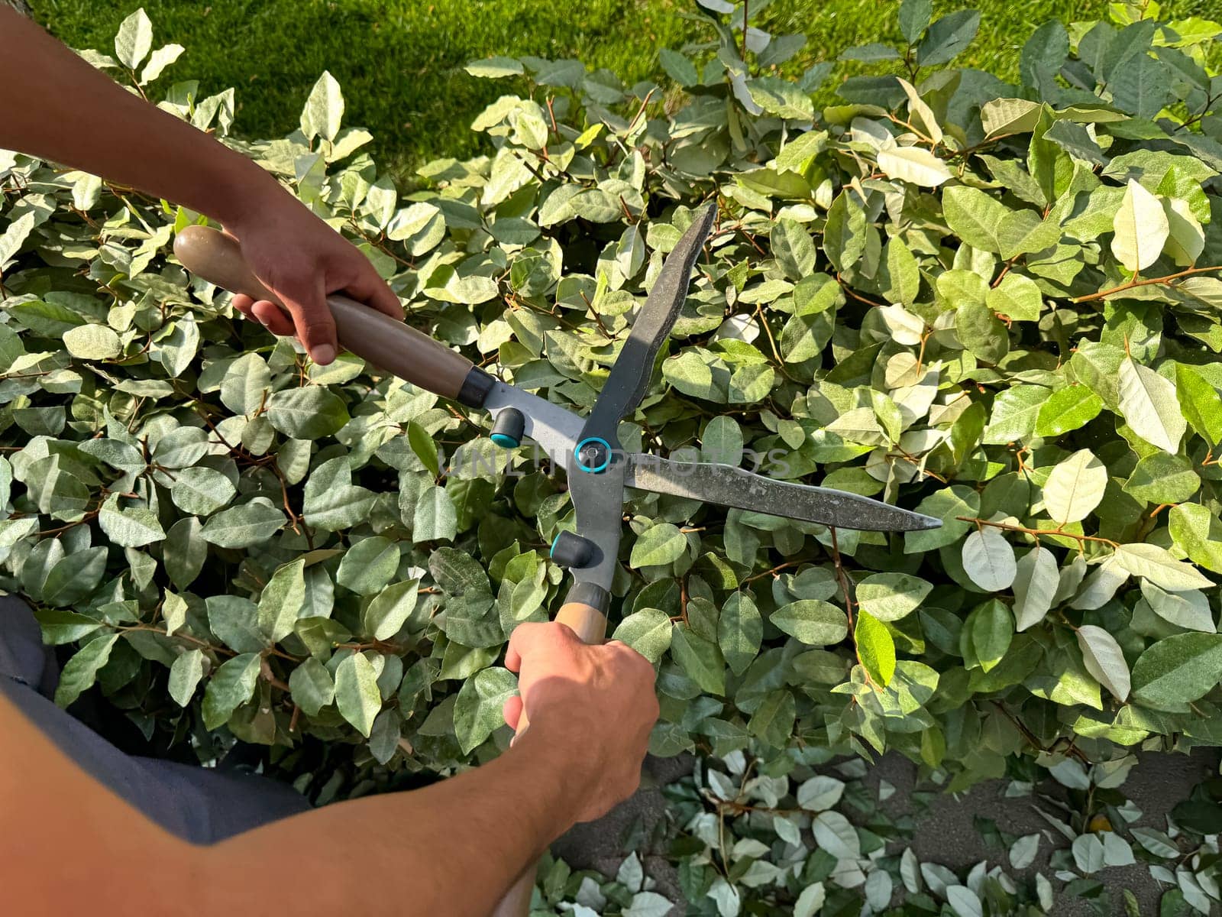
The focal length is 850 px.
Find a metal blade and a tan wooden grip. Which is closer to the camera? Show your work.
Metal blade: pixel (769, 494), depth ≈ 56.6 cm
Tan wooden grip: pixel (345, 312), depth ≈ 62.5 cm
Compare the depths: 56.6 < 62.5
Closer: metal blade
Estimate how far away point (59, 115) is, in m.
0.533
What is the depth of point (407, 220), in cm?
85.4
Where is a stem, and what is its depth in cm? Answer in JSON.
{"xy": [1040, 531], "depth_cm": 63.5}
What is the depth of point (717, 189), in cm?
88.8
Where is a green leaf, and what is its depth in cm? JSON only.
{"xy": [1152, 406], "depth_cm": 58.5}
